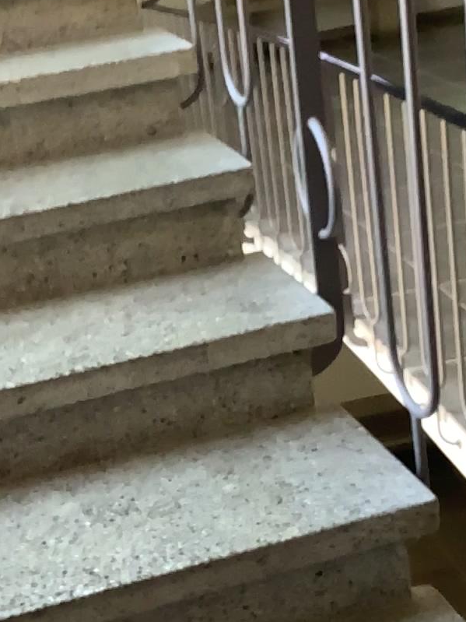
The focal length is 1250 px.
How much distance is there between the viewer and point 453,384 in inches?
130

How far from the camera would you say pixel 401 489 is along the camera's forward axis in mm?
1619

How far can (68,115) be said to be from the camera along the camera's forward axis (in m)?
2.22

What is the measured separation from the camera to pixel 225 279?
203 cm

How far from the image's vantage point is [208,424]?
182cm

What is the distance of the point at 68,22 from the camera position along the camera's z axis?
8.02ft

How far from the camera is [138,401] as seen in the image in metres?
1.77

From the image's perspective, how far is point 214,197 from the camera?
2.05 metres

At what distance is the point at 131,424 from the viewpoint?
5.83 feet
